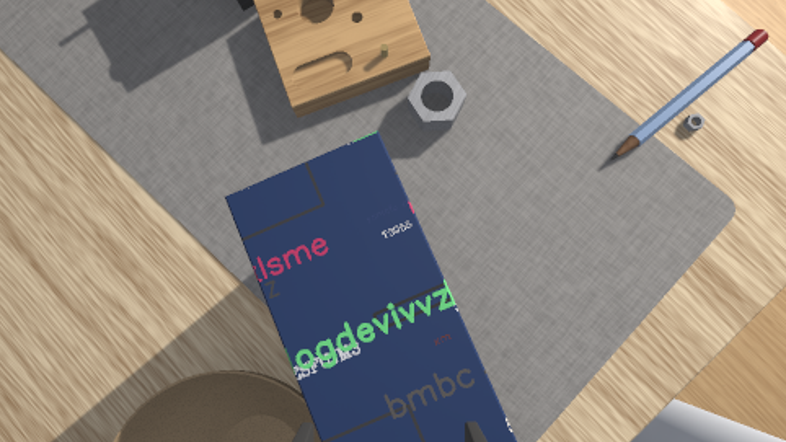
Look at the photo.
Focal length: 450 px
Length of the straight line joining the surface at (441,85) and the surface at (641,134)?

12.9 cm

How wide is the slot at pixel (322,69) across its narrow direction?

1.7 cm

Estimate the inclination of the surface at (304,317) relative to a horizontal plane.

0°

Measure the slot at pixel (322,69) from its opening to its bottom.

0.3 cm

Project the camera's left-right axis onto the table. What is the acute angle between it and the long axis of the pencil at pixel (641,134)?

40°

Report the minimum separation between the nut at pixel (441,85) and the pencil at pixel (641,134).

9.9 cm

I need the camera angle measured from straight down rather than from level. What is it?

10°

